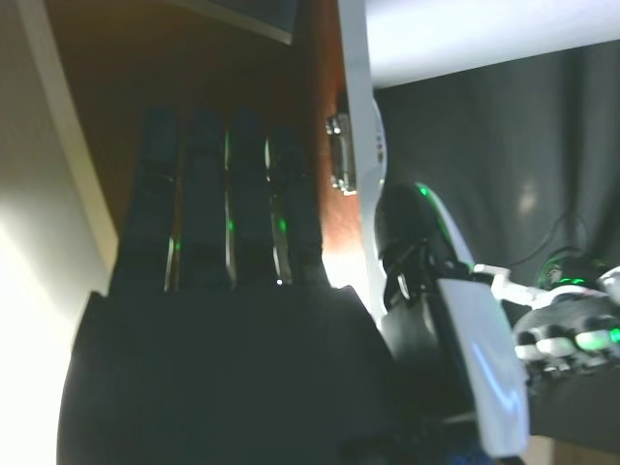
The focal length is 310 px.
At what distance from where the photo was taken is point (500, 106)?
681 millimetres

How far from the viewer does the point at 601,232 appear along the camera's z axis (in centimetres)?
64.8

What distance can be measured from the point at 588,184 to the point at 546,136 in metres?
0.136

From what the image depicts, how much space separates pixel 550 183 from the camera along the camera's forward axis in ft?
2.227

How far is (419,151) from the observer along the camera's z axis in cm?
84.9

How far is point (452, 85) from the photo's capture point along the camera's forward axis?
0.723 meters

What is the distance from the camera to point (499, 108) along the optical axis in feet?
2.246

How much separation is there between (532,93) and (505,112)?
6.3 centimetres

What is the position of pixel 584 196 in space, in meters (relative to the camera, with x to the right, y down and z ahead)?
(0.594, -0.117, 0.641)

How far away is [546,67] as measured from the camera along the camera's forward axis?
0.593m

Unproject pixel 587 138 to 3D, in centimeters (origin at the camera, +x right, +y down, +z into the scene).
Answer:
(56.8, -23.0, 60.1)

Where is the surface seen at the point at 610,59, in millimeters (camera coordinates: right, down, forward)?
(560, -356, 531)

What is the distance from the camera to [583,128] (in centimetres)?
59.9

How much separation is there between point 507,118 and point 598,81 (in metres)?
0.169

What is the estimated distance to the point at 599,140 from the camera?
0.592 meters
